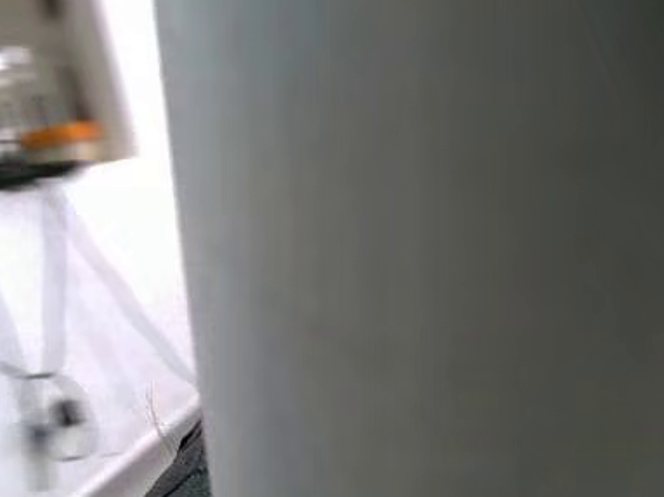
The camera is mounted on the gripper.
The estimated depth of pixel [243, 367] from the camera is 0.06 m.
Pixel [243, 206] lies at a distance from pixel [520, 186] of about 0.02 m.
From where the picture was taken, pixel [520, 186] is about 0.05 m away.
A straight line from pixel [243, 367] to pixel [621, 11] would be 0.04 m long.
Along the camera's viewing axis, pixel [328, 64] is 0.05 m out.
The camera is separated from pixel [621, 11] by 0.04 m.
